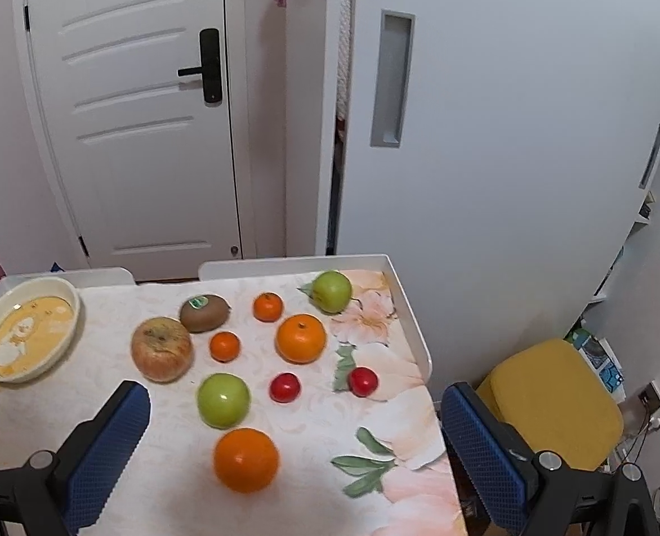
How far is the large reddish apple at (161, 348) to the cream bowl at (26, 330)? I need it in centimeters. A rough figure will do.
27
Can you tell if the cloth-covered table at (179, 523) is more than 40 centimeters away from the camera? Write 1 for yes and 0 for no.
0
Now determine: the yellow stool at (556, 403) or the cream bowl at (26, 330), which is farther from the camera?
yellow stool
